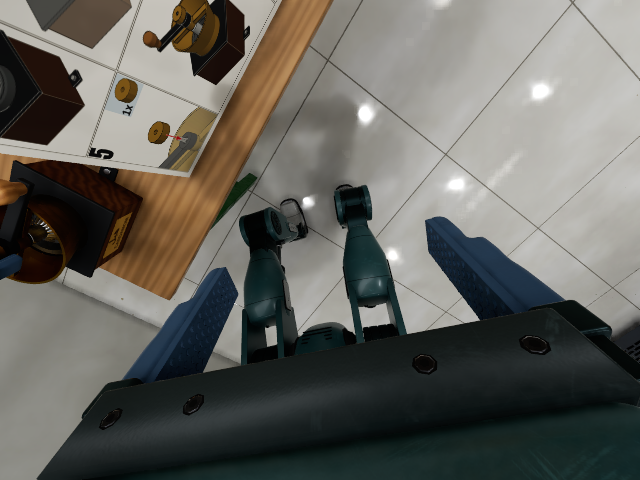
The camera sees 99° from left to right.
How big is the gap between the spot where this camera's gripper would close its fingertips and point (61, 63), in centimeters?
28.8

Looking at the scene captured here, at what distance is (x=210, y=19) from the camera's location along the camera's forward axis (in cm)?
29.2

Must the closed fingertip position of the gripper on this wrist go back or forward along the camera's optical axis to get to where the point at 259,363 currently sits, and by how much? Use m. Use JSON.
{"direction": "back", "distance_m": 0.086}

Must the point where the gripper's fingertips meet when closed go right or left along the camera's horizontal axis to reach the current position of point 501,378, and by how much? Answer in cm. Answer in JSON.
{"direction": "right", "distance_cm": 2.9}

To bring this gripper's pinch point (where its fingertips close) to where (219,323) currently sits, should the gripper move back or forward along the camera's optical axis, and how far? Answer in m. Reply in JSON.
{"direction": "back", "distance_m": 0.019}

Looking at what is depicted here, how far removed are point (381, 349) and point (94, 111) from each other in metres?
0.358

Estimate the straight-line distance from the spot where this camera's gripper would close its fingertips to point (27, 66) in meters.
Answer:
0.291

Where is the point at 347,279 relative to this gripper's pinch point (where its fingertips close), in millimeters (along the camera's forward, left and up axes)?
(495, -62, -83)

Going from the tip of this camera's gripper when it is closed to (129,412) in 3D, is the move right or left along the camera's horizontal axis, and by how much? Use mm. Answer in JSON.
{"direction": "left", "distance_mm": 47}

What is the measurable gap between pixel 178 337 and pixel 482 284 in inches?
4.44

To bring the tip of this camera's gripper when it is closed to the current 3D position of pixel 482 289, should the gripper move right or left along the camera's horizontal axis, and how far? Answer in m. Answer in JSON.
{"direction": "right", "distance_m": 0.052}

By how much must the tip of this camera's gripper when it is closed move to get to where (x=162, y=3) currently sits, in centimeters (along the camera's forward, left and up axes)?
(10.1, 15.0, 23.1)

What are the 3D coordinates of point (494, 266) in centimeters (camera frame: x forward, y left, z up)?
(9.4, -6.0, -0.9)

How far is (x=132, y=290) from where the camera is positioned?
4.849 ft

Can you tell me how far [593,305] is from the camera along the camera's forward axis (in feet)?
4.901

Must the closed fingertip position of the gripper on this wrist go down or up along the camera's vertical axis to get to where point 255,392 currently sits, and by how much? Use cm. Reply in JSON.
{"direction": "down", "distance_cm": 2.2}

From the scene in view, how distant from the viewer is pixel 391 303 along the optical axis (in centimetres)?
59.0

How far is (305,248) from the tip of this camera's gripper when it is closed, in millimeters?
1211

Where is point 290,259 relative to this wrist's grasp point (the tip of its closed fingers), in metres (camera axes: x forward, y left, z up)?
(1.235, 0.153, -0.089)

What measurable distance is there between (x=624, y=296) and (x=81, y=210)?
227.4 cm
